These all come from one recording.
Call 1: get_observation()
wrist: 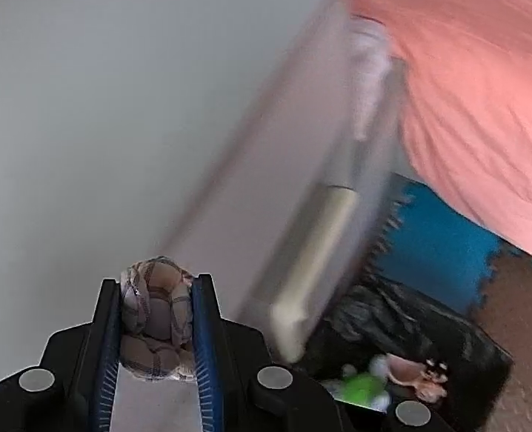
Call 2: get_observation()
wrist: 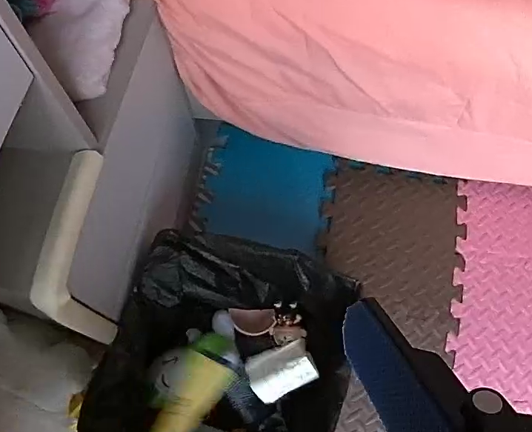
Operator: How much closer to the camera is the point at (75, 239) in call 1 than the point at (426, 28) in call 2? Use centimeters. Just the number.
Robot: 35
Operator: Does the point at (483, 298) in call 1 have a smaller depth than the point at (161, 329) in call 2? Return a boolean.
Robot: False
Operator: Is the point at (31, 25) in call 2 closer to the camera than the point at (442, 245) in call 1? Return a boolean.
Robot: True
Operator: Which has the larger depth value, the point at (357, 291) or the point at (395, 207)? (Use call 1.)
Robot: point at (395, 207)
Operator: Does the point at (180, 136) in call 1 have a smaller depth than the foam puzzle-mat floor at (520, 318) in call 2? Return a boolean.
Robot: True
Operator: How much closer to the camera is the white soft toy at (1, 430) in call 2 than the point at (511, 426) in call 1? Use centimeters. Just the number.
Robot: 18
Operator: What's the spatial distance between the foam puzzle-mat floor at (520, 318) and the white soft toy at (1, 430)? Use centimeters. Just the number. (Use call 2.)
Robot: 94
